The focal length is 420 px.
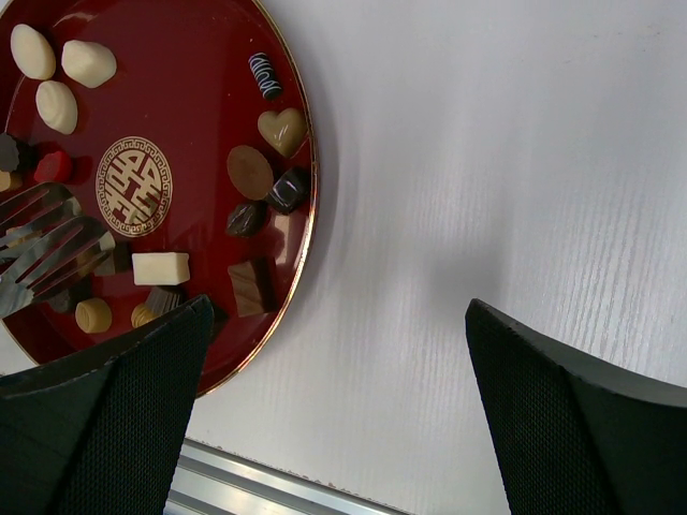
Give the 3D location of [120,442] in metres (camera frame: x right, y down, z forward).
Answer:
(-0.048, 0.040, 0.090)

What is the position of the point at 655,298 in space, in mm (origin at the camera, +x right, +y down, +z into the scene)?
(148, 20, 198)

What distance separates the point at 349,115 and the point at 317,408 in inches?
7.05

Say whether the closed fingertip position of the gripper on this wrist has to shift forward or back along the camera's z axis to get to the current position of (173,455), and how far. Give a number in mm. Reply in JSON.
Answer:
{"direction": "back", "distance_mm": 32}

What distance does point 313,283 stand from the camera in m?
0.257

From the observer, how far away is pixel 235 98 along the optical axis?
26.1cm

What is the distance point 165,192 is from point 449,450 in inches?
9.53

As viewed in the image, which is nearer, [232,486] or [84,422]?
[84,422]

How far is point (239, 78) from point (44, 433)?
0.779 ft

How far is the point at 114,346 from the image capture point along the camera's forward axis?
0.098m

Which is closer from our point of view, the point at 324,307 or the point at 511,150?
the point at 511,150

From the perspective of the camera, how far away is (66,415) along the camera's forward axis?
72 mm

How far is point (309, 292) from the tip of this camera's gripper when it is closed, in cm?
11.1

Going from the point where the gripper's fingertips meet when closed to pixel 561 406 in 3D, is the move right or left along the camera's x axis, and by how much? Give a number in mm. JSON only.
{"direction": "right", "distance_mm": 47}

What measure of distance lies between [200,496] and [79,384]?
0.277 metres

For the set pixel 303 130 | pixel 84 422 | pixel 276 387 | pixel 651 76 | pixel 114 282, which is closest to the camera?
pixel 84 422

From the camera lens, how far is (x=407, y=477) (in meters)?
0.248

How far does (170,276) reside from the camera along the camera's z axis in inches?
10.61

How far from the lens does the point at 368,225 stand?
0.796ft

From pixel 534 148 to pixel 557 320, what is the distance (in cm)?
8.8

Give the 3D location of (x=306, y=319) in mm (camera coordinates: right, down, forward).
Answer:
(-24, 38, 261)

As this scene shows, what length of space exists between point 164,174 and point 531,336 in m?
0.257

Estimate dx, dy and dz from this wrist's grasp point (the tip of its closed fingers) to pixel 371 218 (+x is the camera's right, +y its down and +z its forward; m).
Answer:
(0.018, -0.040, 0.092)

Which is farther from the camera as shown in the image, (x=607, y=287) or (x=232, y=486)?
(x=232, y=486)

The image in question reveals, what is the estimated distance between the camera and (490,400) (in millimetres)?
125

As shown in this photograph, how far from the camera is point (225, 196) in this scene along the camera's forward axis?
269mm

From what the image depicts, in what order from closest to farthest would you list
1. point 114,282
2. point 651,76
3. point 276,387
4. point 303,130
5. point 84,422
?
1. point 84,422
2. point 651,76
3. point 303,130
4. point 276,387
5. point 114,282
